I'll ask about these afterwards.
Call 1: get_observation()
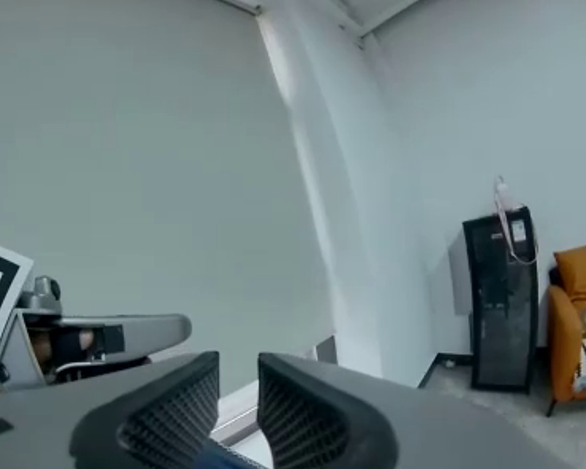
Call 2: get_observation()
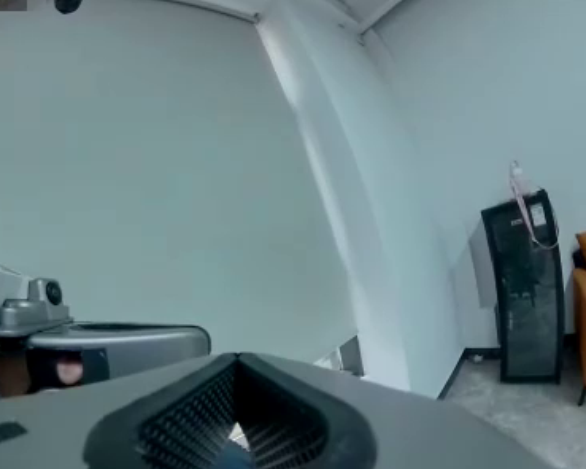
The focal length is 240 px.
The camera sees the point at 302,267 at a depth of 37.5 inches.
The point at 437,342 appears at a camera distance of 48.5 inches.
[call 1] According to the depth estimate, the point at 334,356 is 45.5 inches from the camera.
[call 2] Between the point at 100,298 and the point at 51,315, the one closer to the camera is the point at 51,315.
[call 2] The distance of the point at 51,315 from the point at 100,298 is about 20.0 inches.
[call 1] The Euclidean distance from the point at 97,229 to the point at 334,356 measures 45.8 inches.
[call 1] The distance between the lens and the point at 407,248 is 54.9 inches.
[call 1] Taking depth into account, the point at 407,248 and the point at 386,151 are 23.2 inches apart.
